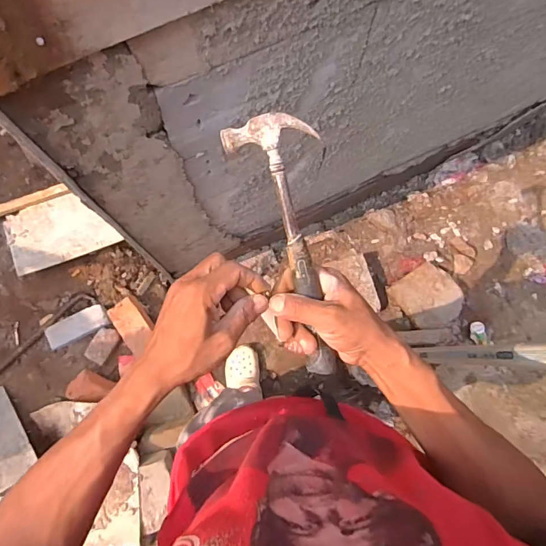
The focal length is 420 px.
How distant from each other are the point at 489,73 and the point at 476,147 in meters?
0.56

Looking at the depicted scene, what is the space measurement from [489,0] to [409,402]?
2.259 feet

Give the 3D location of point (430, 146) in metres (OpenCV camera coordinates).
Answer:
(0.528, -0.426, 1.427)

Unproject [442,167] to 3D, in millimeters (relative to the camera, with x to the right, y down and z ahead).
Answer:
(608, -384, 1540)

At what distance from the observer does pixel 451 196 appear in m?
1.48

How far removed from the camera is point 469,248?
1.44 metres

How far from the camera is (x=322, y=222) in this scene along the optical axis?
1565 millimetres

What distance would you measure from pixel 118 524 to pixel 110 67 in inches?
47.48

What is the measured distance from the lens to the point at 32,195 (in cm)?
131.0

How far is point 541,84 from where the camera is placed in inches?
55.15

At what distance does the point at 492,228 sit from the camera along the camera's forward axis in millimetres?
1460

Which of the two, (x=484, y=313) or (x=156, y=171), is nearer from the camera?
(x=156, y=171)

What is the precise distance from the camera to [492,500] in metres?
0.40

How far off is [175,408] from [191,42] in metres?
1.09

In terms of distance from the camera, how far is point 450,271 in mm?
1410

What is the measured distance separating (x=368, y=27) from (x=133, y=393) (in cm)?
61.4

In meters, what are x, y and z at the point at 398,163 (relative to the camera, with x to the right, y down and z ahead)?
(0.422, -0.374, 1.437)

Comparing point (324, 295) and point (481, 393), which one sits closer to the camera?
point (324, 295)

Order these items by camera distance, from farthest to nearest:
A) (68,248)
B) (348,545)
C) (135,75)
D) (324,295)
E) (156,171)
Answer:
(68,248) > (156,171) > (135,75) > (324,295) > (348,545)

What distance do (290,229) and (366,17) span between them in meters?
0.40

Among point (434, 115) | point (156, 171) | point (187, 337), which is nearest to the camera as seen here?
point (187, 337)

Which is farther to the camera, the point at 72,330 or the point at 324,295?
the point at 72,330

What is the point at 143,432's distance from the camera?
4.119 feet
